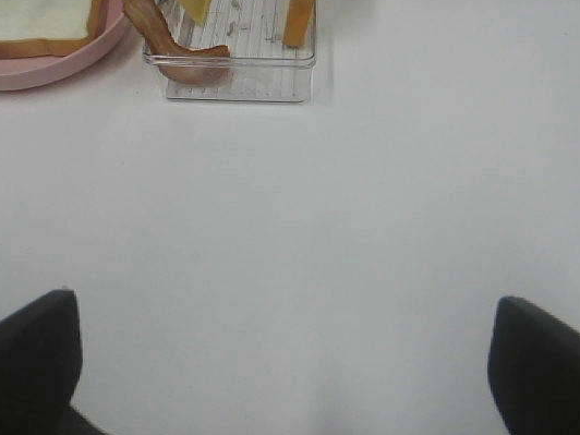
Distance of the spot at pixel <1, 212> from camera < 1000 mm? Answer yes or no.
Yes.

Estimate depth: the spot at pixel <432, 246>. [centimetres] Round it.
~37 cm.

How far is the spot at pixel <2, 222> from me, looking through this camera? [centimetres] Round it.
~38 cm.

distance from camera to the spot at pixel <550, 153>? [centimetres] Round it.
~41 cm.

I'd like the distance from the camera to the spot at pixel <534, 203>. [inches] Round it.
~15 in.

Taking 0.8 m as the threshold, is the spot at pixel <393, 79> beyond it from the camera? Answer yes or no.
No.

